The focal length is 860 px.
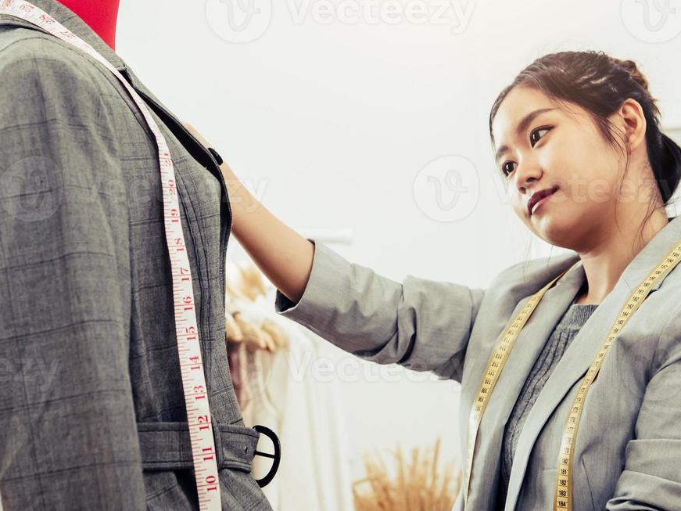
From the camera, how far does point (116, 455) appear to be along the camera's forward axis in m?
0.80

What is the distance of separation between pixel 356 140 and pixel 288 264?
5.25ft

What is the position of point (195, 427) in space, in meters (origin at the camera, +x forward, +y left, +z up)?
(0.92, 0.16, -0.18)

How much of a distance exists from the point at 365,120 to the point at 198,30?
680 millimetres

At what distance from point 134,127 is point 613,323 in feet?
2.68

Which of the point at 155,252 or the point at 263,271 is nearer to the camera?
the point at 155,252

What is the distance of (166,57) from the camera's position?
2654 millimetres

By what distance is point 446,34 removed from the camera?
3.23m

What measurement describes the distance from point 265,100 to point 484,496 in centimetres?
178

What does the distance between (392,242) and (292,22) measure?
2.77 ft

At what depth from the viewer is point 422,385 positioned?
3115 millimetres

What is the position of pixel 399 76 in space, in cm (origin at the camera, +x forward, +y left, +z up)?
(312, -22, 65)

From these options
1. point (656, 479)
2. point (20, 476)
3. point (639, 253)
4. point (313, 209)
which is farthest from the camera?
point (313, 209)

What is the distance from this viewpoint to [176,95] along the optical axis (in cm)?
267

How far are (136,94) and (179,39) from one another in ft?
5.81

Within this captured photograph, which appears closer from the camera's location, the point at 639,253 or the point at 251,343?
the point at 639,253

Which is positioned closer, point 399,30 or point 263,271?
point 263,271

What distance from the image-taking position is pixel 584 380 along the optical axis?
52.4 inches

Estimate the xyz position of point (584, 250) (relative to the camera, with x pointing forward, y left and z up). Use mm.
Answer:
(1520, -421, 9)

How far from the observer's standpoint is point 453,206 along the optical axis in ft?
10.6

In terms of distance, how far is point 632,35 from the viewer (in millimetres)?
3076

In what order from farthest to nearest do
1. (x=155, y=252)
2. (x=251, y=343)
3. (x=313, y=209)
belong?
(x=313, y=209) → (x=251, y=343) → (x=155, y=252)

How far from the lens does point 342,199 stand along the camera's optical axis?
298 cm
